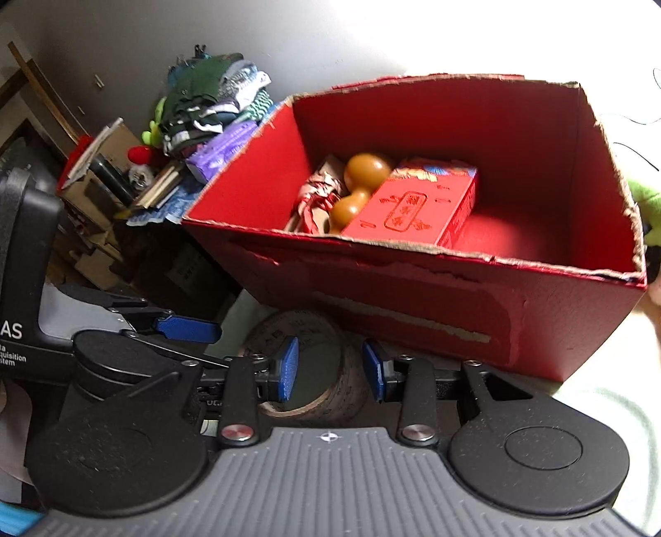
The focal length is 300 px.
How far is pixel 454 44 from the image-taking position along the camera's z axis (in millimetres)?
483

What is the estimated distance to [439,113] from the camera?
0.823 feet

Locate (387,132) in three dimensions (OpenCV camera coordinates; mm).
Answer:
(59, -143, 297)

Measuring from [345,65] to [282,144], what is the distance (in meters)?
0.510

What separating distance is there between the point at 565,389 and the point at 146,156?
1.107 meters

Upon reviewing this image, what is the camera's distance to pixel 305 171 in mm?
350

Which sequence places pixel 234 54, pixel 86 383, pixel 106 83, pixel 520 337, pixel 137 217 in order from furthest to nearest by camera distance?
pixel 106 83 > pixel 137 217 > pixel 234 54 > pixel 520 337 > pixel 86 383

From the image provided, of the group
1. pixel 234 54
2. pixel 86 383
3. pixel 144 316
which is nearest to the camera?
pixel 86 383

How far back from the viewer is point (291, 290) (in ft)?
0.749

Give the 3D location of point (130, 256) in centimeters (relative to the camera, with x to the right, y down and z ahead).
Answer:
(-80.7, -4.7, 104.6)

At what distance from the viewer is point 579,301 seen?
0.098 metres

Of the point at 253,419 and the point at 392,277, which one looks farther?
the point at 392,277

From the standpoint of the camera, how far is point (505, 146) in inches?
9.55

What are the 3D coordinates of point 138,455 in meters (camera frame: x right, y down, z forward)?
(-0.037, 0.036, 0.042)

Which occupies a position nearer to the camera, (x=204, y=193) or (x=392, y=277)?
(x=392, y=277)

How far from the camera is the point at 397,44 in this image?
0.543 meters

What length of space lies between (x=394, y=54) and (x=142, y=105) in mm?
1194

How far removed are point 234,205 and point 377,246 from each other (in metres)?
0.183

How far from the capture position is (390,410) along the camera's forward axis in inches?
8.34

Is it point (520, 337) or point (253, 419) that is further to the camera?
point (520, 337)

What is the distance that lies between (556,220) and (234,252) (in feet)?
0.968

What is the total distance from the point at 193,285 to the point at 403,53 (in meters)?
1.249

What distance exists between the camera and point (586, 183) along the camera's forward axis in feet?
0.560
